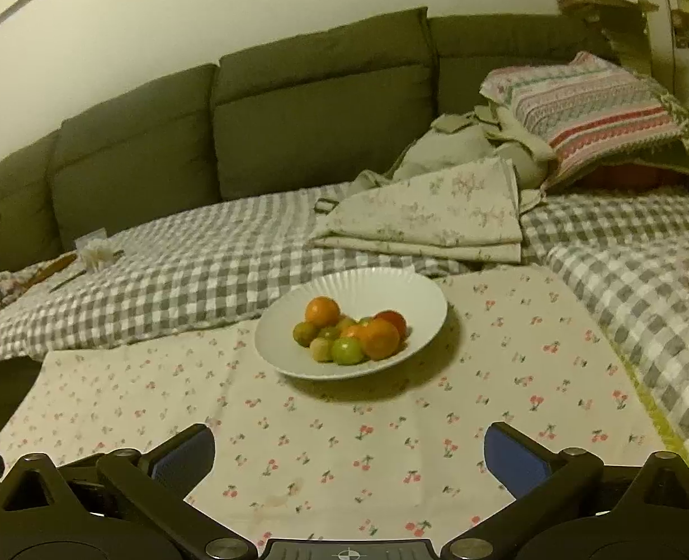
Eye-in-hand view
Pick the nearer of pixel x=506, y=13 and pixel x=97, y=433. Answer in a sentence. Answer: Looking at pixel x=506, y=13 and pixel x=97, y=433, the camera sits closer to pixel x=97, y=433.
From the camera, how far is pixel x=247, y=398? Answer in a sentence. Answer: The camera sees pixel x=247, y=398 at a depth of 16.5 in.
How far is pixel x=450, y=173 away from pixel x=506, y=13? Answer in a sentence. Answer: The segment joining pixel x=450, y=173 and pixel x=506, y=13 has a length of 27.7 in.
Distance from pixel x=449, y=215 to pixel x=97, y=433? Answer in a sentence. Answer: The distance separating pixel x=97, y=433 and pixel x=449, y=215 is roughly 22.6 in.
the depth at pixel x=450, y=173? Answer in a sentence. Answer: The camera's distance to pixel x=450, y=173 comes out to 26.2 in.
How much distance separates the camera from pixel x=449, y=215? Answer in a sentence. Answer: Seen from the camera, pixel x=449, y=215 lies at a depth of 24.5 in.
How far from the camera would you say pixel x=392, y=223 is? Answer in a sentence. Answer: Pixel x=392, y=223 lies at roughly 23.6 in from the camera.
